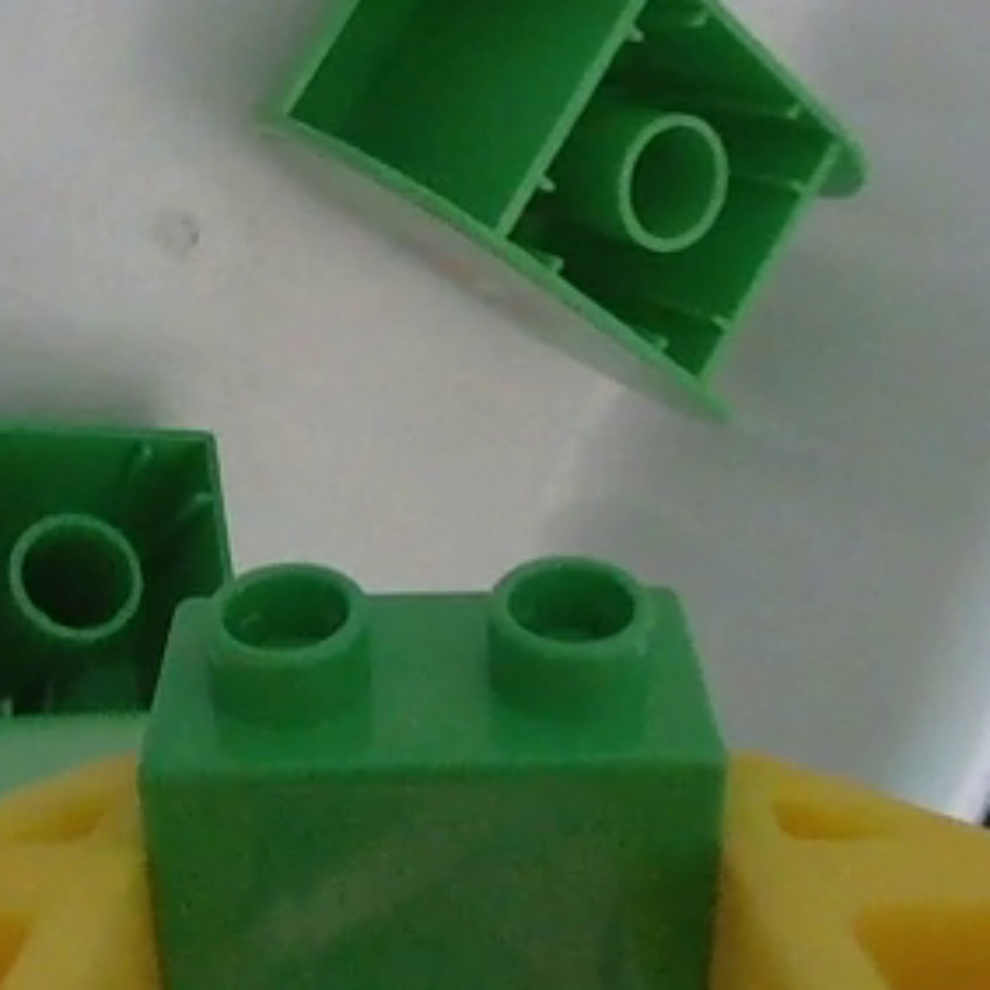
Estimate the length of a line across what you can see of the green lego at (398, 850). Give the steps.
Physical size: about 3.1 cm
Endpoints: (148, 850), (718, 850)
Size in the image = 718 - 148 = 570 px
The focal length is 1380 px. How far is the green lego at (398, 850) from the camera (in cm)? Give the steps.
Distance from the camera = focal length * physical size / size in the image = 1380 * 3.1 / 570 = 7.5 cm
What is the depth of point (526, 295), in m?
0.14
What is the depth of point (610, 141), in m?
0.13
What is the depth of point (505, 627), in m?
0.08
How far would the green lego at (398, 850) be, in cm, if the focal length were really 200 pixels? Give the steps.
Distance from the camera = focal length * physical size / size in the image = 200 * 3.1 / 570 = 1.1 cm
